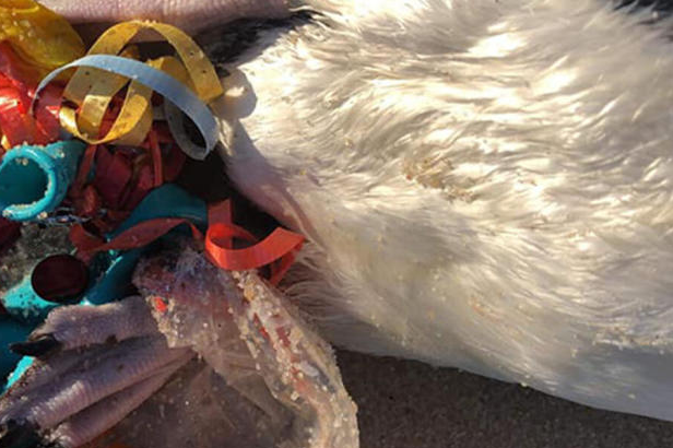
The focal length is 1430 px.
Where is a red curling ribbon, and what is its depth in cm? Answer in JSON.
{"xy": [212, 239], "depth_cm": 36.8}
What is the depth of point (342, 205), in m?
0.347
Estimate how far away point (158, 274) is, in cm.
36.7
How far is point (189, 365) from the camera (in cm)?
39.2
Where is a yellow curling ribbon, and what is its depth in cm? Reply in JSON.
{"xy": [138, 95], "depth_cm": 35.5}
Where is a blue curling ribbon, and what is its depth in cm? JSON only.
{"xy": [160, 87], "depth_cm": 35.2}
